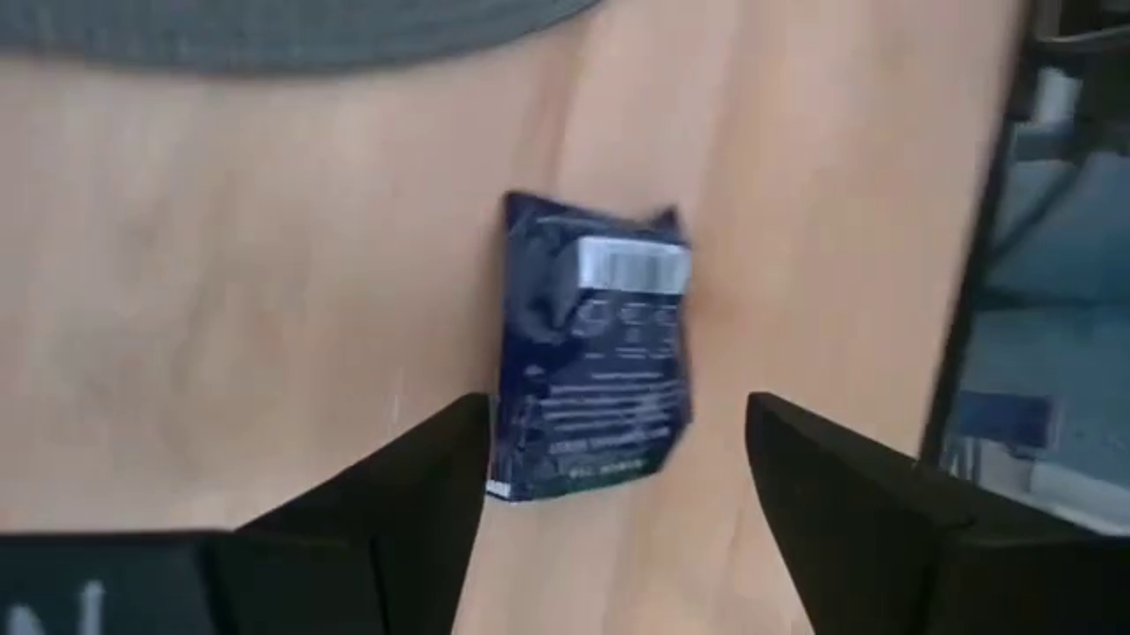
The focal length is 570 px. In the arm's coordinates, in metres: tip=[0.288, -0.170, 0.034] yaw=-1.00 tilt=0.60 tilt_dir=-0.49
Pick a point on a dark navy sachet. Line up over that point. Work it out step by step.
Dark navy sachet: at (594, 387)
Going straight down, the gripper lands at: (559, 399)
Offset right in the image ≈ 0.010 m
Offset up in the image ≈ 0.002 m
Image right, in the arm's axes = (cos(yaw), sin(yaw)) = (cos(-1.00), sin(-1.00)) = (0.540, -0.841)
Image up, in the arm's axes = (-sin(yaw), cos(yaw)) = (0.841, 0.540)
Move = offset right × image right + offset up × image up = 0.010 × (0.540, -0.841) + 0.002 × (0.841, 0.540) = (0.007, -0.007) m
Target = tip + move = (0.288, -0.170) + (0.007, -0.007) = (0.295, -0.177) m
Length of the move = √(0.007² + (-0.007)²) = 0.010 m
Already lined up (within 0.02 m)? 0.010 < 0.02, so yes
